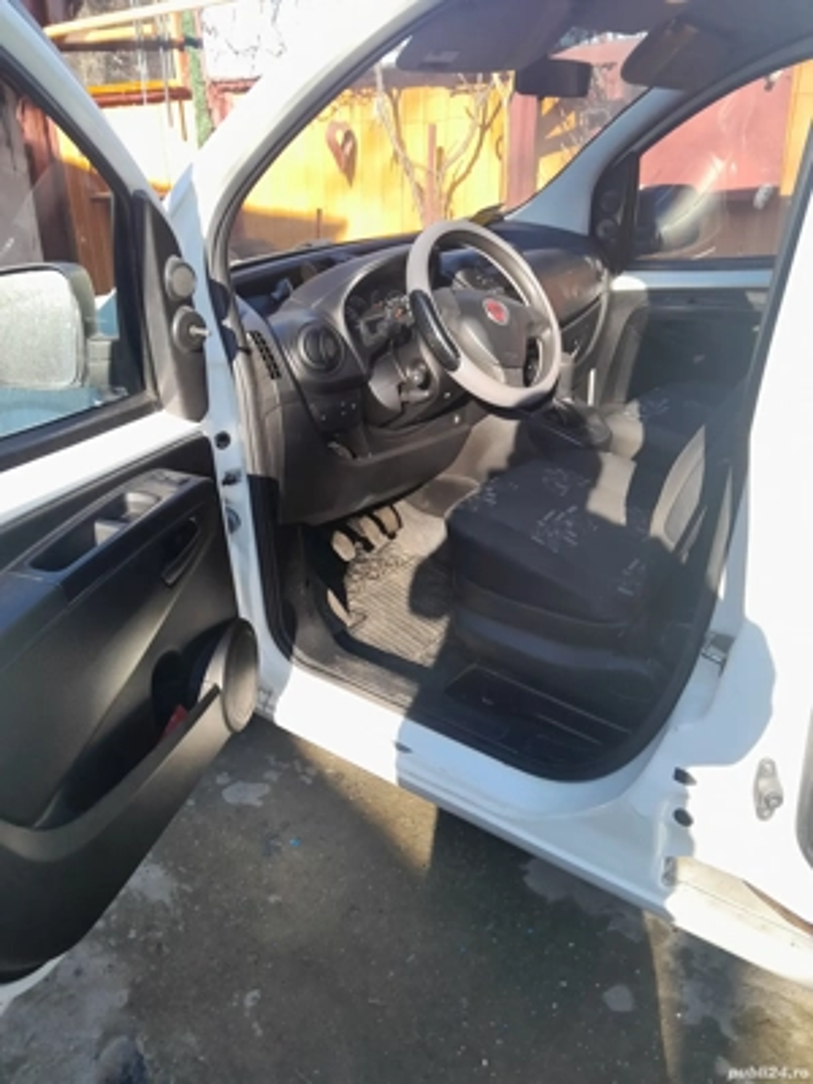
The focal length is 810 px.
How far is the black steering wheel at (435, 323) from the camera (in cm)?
150.8
